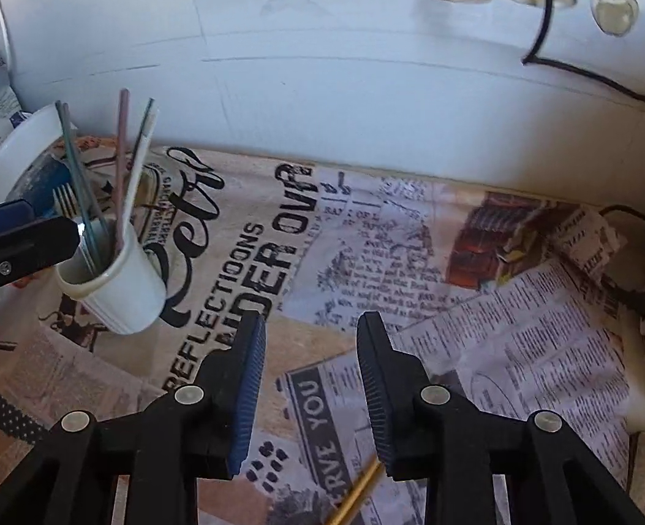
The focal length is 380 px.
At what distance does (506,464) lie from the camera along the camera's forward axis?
7.0cm

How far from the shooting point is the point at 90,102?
1.408 feet

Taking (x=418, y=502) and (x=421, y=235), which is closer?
(x=418, y=502)

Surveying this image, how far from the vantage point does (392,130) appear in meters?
0.358

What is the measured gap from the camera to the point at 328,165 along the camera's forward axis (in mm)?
407

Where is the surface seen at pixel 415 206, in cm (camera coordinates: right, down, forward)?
(10.4, -6.1, 41.1)

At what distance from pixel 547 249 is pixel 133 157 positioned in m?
0.419

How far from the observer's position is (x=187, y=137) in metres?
0.439

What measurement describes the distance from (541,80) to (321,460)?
36.8cm

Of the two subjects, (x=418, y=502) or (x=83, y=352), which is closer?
(x=418, y=502)

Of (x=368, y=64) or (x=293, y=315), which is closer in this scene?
(x=368, y=64)

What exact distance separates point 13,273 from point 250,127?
0.341 meters

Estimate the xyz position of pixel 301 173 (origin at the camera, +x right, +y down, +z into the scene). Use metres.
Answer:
(-0.022, -0.093, 0.391)

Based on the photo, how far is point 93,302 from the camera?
29.4 cm

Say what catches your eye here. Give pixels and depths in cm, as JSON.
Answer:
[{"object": "cup", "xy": [115, 281], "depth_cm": 29.2}]

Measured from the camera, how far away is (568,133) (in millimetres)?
292

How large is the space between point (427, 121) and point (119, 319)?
35.5cm

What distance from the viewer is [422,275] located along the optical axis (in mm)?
370
